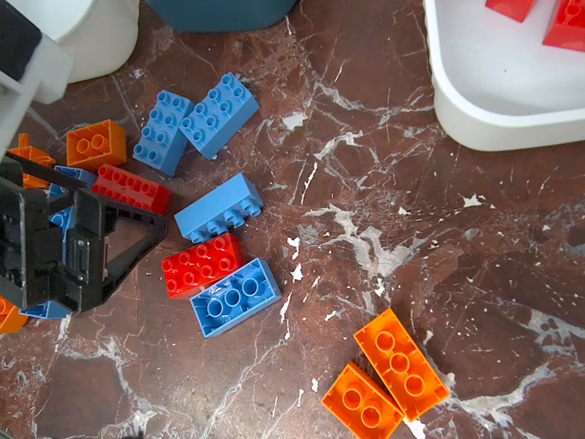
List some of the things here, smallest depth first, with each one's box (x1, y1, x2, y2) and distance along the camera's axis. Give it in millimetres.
orange toy brick: [354, 309, 450, 421]; 232 mm
blue toy brick: [174, 173, 264, 244]; 265 mm
blue toy brick: [190, 258, 281, 338]; 266 mm
red toy brick: [162, 233, 246, 299]; 274 mm
blue toy brick: [181, 72, 259, 159]; 290 mm
blue toy brick: [133, 91, 194, 177]; 299 mm
orange toy brick: [67, 120, 127, 172]; 316 mm

